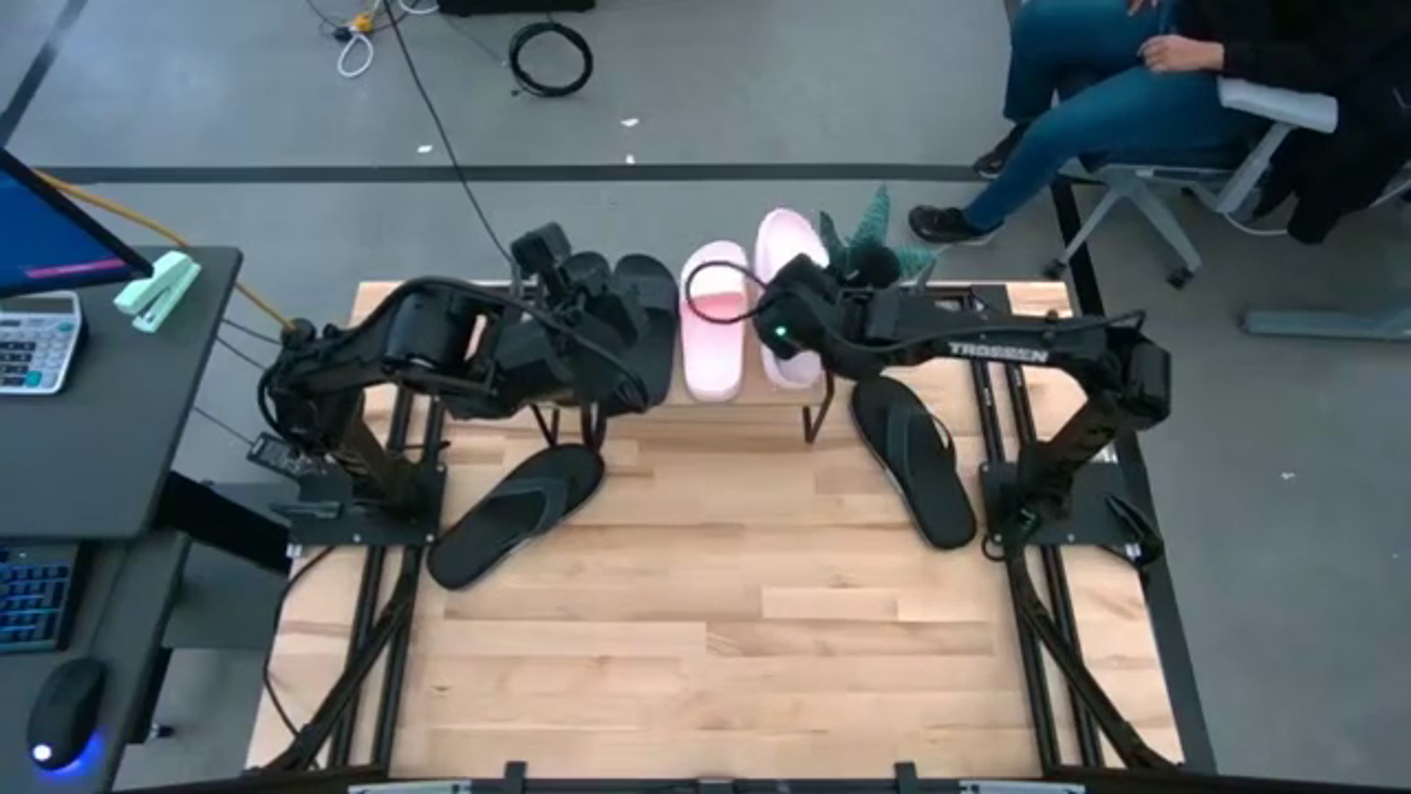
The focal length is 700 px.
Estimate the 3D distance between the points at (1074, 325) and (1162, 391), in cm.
10.7
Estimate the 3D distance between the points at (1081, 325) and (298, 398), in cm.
71.0
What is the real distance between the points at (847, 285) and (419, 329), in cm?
52.5
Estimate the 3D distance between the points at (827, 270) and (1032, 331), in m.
0.27
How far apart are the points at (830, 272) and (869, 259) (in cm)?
5.9
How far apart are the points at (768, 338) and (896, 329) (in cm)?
21.2
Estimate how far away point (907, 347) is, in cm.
70.4
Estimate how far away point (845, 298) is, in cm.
76.1
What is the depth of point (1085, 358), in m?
0.65
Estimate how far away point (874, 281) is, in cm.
84.0
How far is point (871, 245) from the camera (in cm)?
81.8
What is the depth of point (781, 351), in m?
0.90
